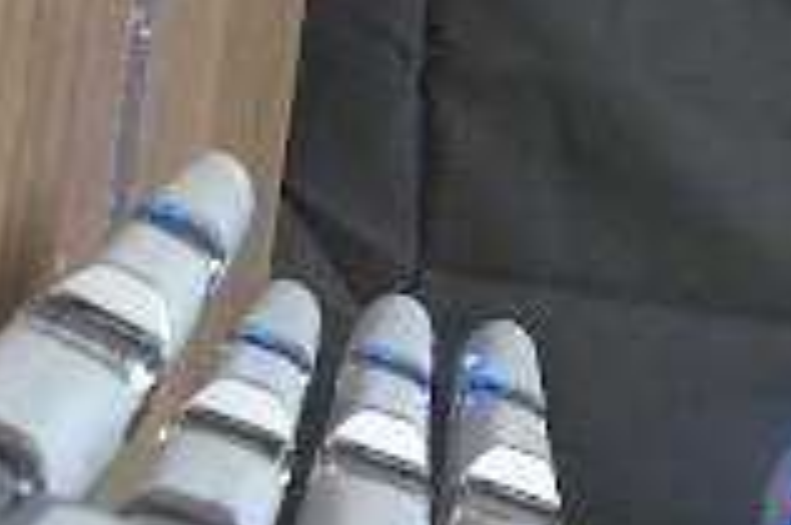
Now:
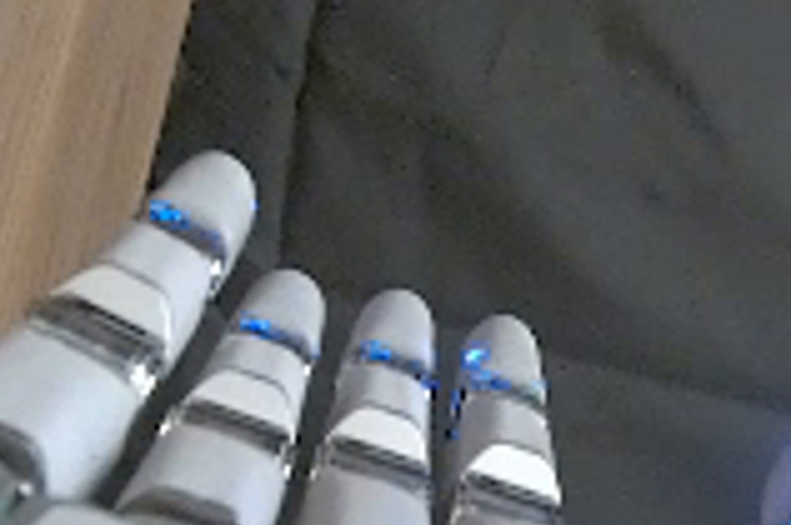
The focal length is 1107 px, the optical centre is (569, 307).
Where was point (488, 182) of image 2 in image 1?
[624, 142]
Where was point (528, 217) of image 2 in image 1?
[670, 173]
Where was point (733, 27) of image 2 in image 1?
out of view
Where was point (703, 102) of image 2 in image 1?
out of view
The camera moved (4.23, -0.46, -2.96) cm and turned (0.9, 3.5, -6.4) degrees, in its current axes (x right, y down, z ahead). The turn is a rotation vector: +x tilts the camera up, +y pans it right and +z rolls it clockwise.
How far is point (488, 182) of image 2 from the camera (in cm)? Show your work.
Same point in image 1: (624, 142)
Lens distortion: small, but non-square pixels can throw off triangulation
Depth ≈ 55.9 cm
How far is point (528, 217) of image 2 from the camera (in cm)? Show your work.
Same point in image 1: (670, 173)
Lens distortion: small, but non-square pixels can throw off triangulation
Depth ≈ 56.3 cm
